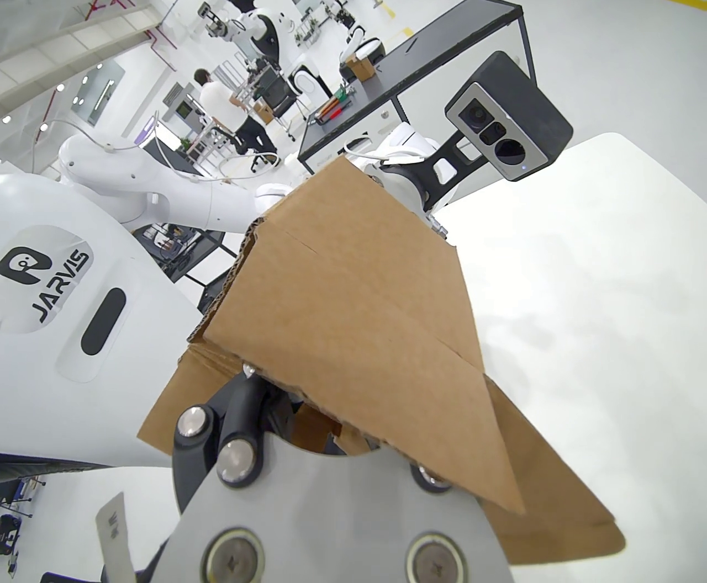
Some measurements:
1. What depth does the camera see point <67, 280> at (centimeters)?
Somewhere near 21.5 cm.
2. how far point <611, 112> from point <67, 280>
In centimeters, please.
I get 212.7 cm.
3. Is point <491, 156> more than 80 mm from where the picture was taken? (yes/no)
yes
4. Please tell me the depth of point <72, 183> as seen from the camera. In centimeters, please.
33.2 cm or so.
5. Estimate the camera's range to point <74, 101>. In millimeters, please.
The depth is 4426 mm.
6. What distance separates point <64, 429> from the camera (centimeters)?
It's 20.4 cm away.
